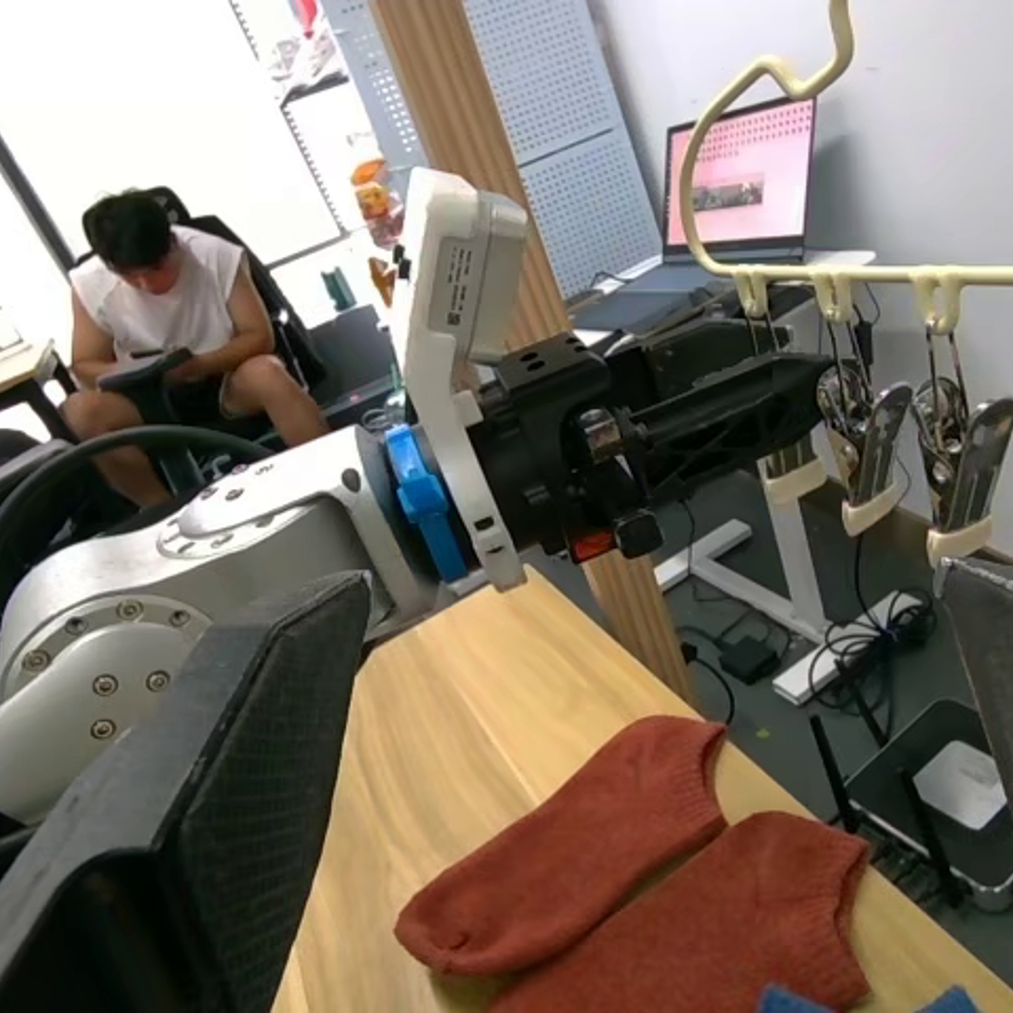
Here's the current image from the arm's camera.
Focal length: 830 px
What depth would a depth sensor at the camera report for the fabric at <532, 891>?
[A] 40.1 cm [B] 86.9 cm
[A] 40.1 cm
